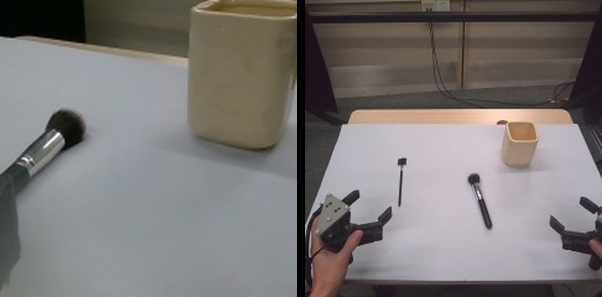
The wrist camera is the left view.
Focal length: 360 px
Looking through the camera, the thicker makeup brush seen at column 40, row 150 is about 288 millimetres away.
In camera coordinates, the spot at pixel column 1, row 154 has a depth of 315 millimetres.
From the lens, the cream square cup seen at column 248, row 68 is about 267 millimetres away.
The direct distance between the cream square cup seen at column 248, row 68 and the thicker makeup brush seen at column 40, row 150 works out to 171 millimetres.
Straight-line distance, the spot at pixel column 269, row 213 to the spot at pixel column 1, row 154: 225 millimetres.
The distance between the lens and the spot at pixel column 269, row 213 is 237 millimetres.
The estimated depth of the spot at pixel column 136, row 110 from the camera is 382 millimetres.
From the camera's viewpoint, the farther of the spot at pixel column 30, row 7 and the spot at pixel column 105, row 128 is the spot at pixel column 30, row 7.
